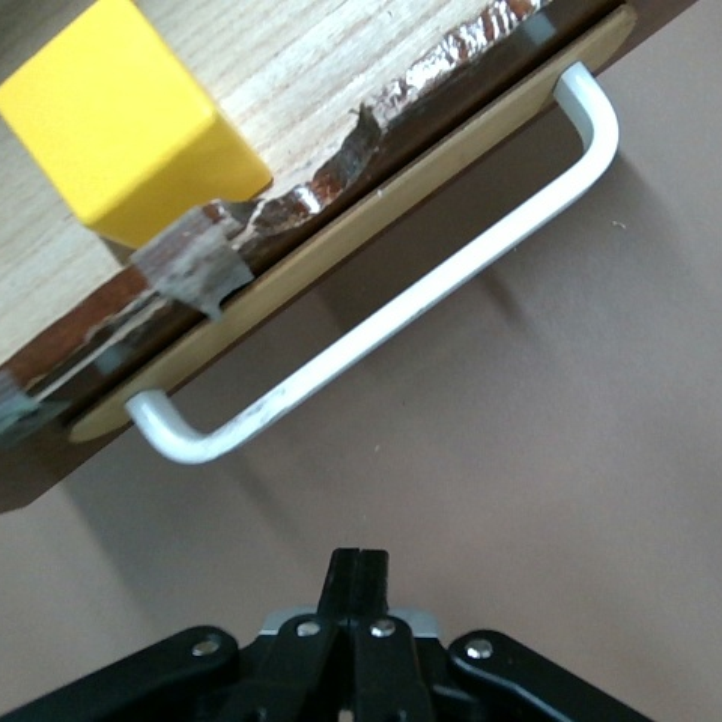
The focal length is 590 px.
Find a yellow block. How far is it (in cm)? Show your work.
Position in the image: (124, 131)
Edges: (59, 191), (195, 82)
Size in the image = sqrt((195 - 59)**2 + (191 - 82)**2) = 174 px
Actual size ~ 5.0 cm
Distance = focal length * actual size / size in the image = 590 * 5.0 / 174 = 17.0 cm
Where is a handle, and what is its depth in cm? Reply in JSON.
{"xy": [578, 94], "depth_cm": 16.3}
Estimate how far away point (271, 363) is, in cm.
32.7
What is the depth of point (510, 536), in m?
0.305
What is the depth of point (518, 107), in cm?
16.6
